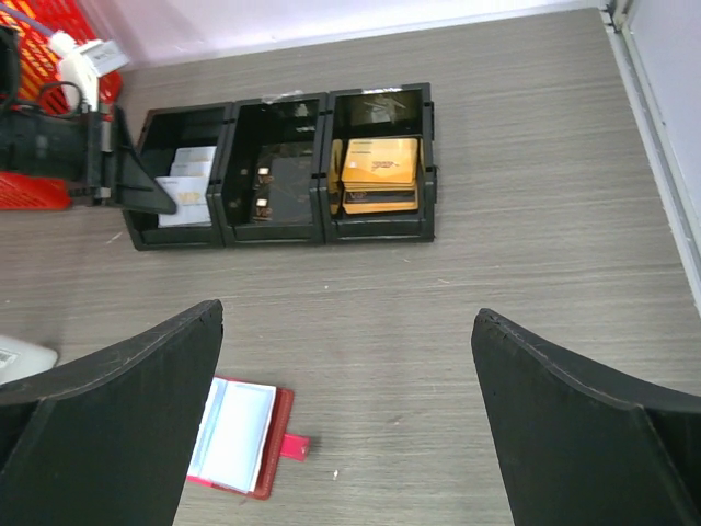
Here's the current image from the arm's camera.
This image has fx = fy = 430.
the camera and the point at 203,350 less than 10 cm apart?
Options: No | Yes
No
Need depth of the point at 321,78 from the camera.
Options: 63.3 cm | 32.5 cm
63.3 cm
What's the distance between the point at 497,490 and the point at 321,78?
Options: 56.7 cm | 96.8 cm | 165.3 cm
56.7 cm
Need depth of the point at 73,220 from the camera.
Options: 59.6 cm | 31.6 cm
59.6 cm
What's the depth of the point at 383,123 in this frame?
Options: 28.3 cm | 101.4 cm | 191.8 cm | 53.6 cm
53.6 cm
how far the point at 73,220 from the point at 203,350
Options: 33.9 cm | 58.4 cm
58.4 cm
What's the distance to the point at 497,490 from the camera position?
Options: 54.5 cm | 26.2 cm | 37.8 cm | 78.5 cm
37.8 cm
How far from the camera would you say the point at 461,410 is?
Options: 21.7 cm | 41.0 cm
41.0 cm
